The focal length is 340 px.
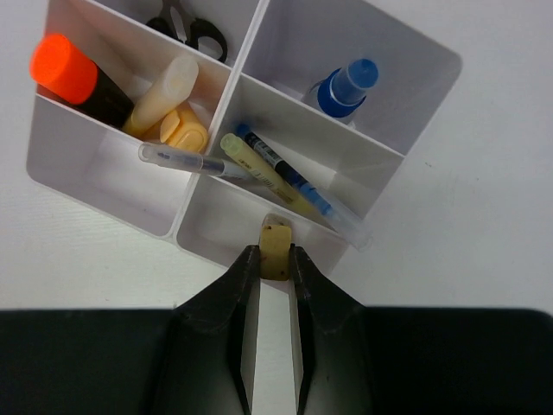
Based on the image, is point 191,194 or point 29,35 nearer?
point 191,194

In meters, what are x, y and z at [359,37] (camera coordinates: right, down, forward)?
(0.042, -0.083, 0.167)

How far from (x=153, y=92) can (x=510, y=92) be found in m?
0.298

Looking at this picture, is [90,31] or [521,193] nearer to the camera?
[90,31]

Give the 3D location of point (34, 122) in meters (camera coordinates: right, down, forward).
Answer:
(-0.131, -0.046, 0.184)

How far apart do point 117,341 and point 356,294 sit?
0.274 metres

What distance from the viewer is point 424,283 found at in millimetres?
290

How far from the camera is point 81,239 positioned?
0.873 feet

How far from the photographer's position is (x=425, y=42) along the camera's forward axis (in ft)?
0.501

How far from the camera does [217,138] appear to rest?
0.181 metres

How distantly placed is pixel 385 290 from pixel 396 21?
21.0 centimetres

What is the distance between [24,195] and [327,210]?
234 mm

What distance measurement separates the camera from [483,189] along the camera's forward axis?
294 millimetres

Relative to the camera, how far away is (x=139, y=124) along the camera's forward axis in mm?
219

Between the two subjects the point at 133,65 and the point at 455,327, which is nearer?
the point at 455,327

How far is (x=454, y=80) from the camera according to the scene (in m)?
0.157

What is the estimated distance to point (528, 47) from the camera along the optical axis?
297 millimetres
